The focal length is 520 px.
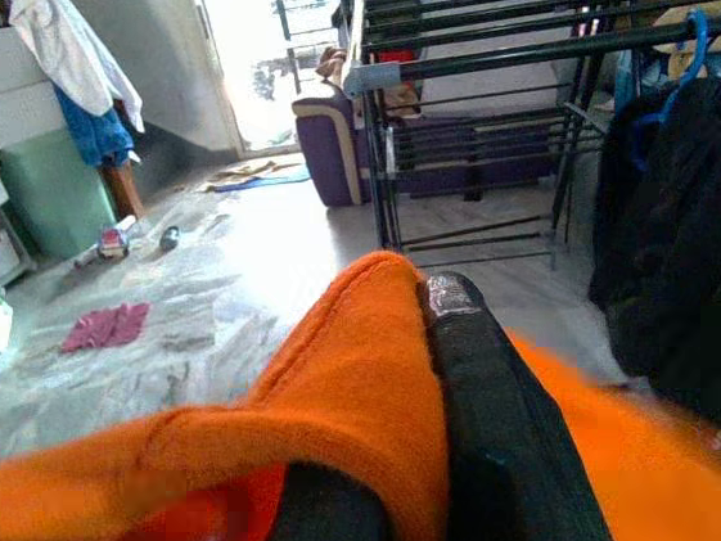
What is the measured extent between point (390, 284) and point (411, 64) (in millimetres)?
527

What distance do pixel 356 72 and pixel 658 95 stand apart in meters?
0.345

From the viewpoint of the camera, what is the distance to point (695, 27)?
50.7 cm

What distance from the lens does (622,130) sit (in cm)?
62.1

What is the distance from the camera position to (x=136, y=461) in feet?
0.213

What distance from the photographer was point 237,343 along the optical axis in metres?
1.553

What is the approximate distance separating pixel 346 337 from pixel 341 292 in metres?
0.018

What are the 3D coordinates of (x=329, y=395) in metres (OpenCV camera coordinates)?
(-0.004, 0.015, 0.061)

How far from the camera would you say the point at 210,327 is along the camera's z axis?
1657mm

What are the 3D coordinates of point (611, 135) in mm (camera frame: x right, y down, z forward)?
(305, -164, 630)

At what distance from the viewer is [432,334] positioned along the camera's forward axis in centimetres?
7.5

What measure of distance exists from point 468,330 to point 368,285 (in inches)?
0.89

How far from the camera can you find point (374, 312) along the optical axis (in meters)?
0.076

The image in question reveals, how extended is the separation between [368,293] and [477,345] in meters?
0.023

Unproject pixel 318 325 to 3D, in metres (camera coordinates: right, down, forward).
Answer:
(-0.006, 0.008, 0.080)

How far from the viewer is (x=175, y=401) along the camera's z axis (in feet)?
4.515

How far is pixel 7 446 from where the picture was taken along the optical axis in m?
1.336

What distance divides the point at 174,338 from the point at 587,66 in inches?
54.95
